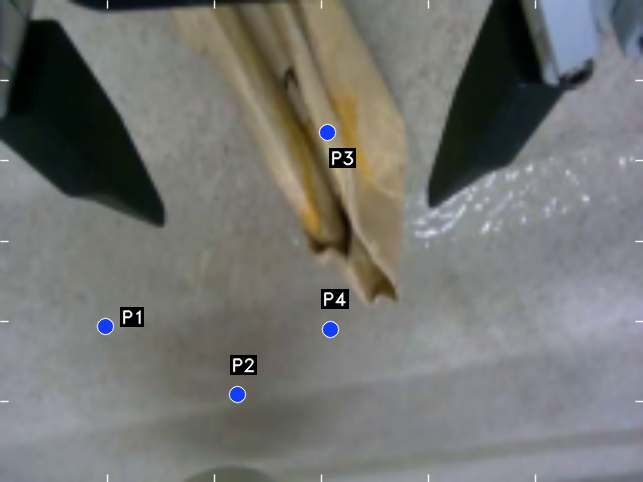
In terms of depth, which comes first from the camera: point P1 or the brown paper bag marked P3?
The brown paper bag marked P3.
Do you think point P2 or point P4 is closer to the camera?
Point P4.
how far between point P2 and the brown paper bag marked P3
27.3 cm.
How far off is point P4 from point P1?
20.7 cm.
